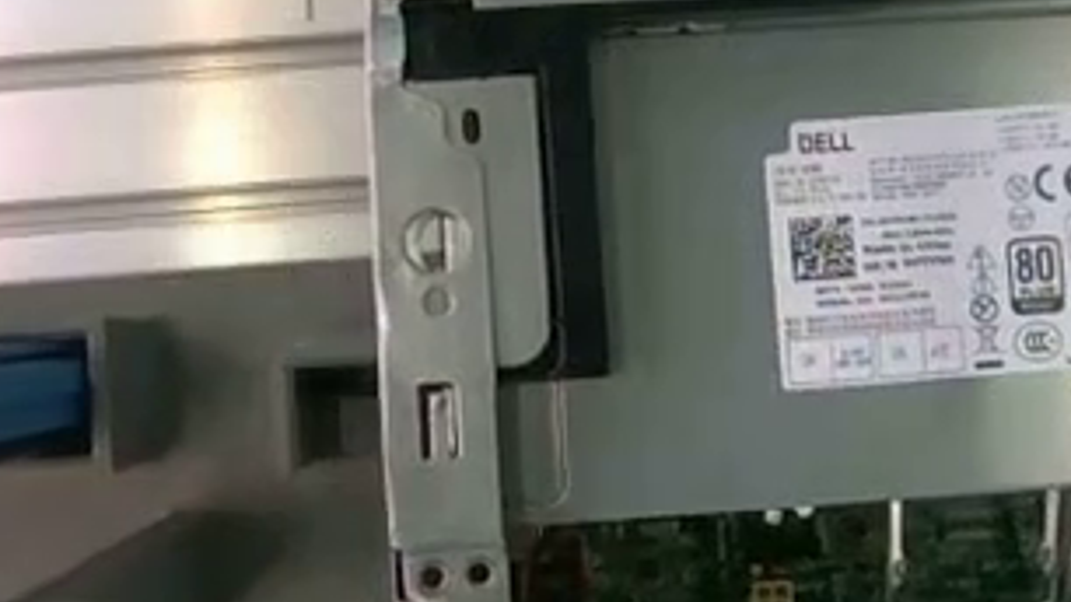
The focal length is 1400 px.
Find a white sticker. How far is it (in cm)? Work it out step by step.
Pixel: (974, 239)
Edges: (1000, 110), (1021, 371)
Size in pixels = sqrt((1021 - 1000)^2 + (371 - 110)^2) = 262 px
Actual size ≈ 4.2 cm
Distance from the camera = focal length * actual size / size in pixels = 1400 * 4.2 / 262 = 22.4 cm
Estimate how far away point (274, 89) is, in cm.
38.1
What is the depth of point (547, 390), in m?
0.219
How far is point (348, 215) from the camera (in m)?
0.380
